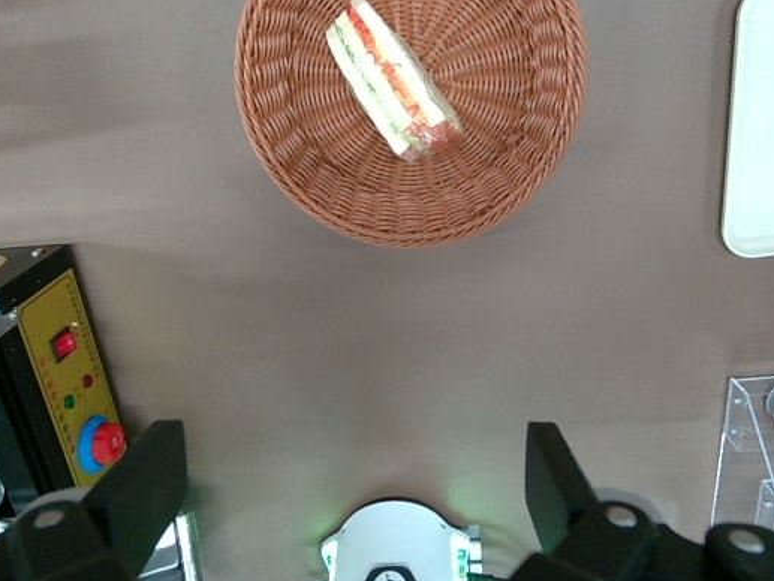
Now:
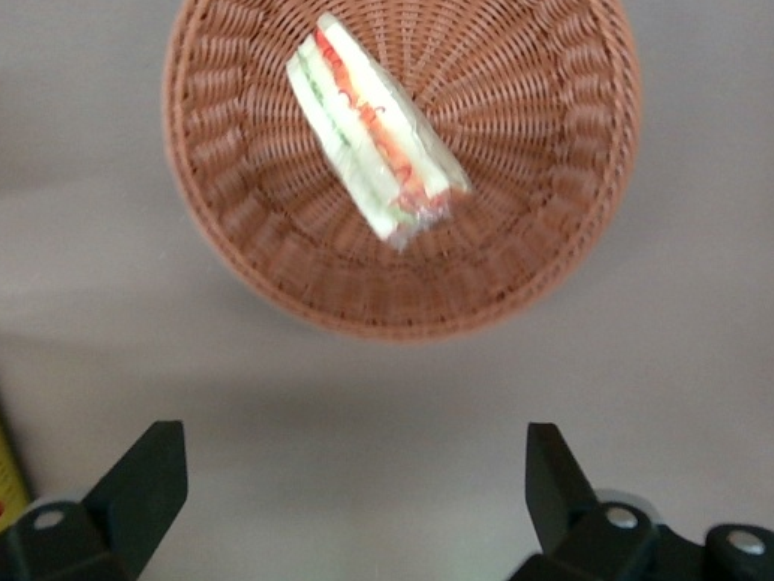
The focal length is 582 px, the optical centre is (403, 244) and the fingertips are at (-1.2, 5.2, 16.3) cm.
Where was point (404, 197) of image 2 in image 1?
[413, 125]
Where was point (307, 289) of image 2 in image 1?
[336, 206]
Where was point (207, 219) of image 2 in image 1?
[263, 148]
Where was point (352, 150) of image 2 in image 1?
[376, 94]
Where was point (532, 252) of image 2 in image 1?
[507, 180]
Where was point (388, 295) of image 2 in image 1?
[397, 212]
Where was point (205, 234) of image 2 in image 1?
[262, 159]
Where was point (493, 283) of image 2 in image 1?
[477, 203]
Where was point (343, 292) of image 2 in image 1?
[363, 209]
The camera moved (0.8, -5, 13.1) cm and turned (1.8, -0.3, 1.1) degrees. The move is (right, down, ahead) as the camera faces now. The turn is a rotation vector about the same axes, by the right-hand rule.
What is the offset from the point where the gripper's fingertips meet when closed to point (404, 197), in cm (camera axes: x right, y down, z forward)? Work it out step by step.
Match in image 1: (413, 125)
Lens distortion: small
Without the rotation = (413, 125) rotated by (-1.8, 0.3, -1.1) degrees = (414, 144)
Shift in y = 144 - 197 = -53 px
Pixels from centre = 144 - 244 = -100 px
Depth = (focal length × move down - pixels from centre × move ahead) / shift = (582 × (-5) - (-100) × 13.1) / (-53) = (-2910 - (-1310)) / (-53) = -1600 / (-53) = 30.2 cm
Right of the camera = (x - centre x) × depth / focal length = (404 - 403) × 30.2 / 582 = 0.1 cm
Down from the camera = (y - centre y) × depth / focal length = (197 - 244) × 30.2 / 582 = -2.4 cm
Offset = (right, down, depth) - fingertips = (0.1, -2.4, 30.2) - (-1.2, 5.2, 16.3) = (1.3, -7.6, 13.9) cm
Between the fingers? no
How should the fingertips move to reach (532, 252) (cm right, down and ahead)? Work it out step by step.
Match in image 1: (507, 180)
Lens distortion: small
Without the rotation = (507, 180) rotated by (-1.8, 0.3, -1.1) degrees = (509, 196)
Shift in y = 196 - 252 = -56 px
Pixels from centre = 196 - 244 = -48 px
Depth = (focal length × move down - pixels from centre × move ahead) / shift = (582 × (-5) - (-48) × 13.1) / (-56) = (-2910 - (-628.8)) / (-56) = -2281.2 / (-56) = 40.7 cm
Right of the camera = (x - centre x) × depth / focal length = (532 - 403) × 40.7 / 582 = 9.0 cm
Down from the camera = (y - centre y) × depth / focal length = (252 - 244) × 40.7 / 582 = 0.6 cm
Offset = (right, down, depth) - fingertips = (9.0, 0.6, 40.7) - (-1.2, 5.2, 16.3) = (10.2, -4.6, 24.4) cm
Between the fingers? no
